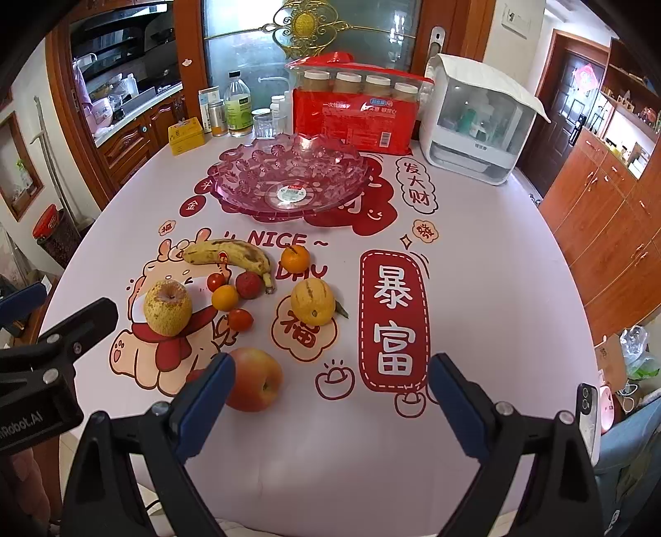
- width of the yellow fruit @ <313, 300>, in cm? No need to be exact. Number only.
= 5
